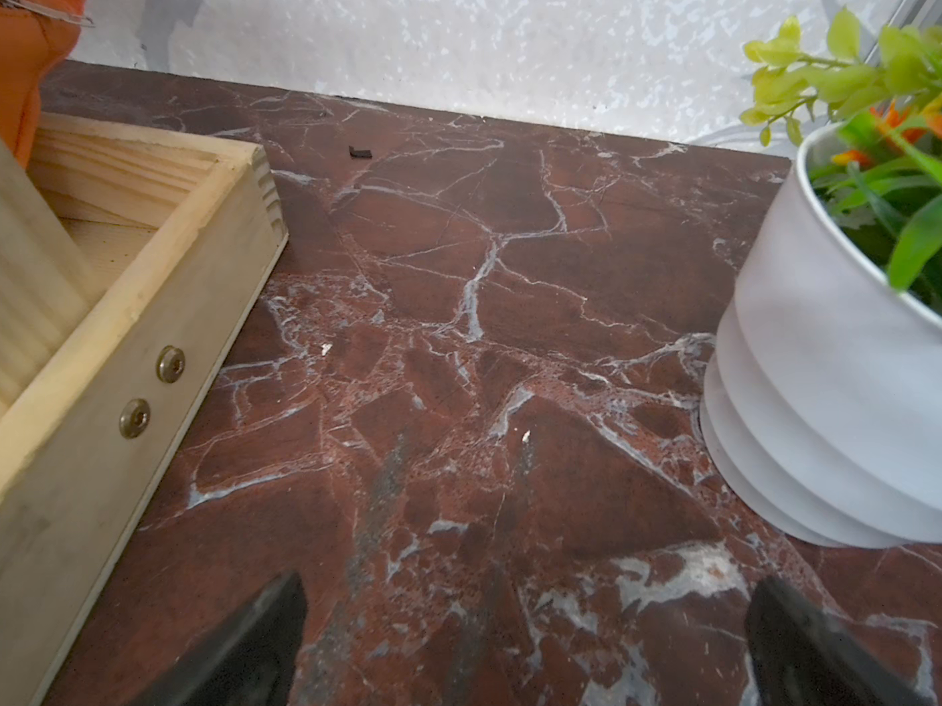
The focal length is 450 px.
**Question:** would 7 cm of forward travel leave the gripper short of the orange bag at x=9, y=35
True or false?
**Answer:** true

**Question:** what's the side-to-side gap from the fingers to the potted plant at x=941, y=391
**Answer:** 9.7 cm right

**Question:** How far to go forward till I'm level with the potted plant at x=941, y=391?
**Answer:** 2.7 cm

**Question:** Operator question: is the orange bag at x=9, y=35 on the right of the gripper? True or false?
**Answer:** false

